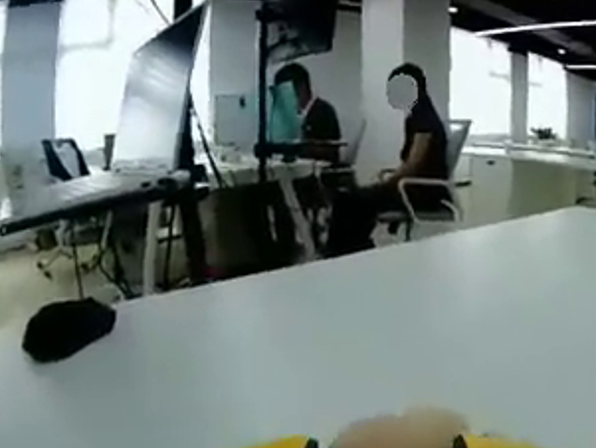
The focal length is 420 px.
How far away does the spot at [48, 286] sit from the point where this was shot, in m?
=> About 2.743 meters
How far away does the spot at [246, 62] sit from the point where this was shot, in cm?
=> About 469.6 centimeters
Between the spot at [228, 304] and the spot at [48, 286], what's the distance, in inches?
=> About 117.0 inches
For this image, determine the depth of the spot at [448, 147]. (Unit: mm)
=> About 2193 millimeters
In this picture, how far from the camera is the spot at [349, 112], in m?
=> About 5.403 meters
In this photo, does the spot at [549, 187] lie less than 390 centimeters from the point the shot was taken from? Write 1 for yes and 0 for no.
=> 1
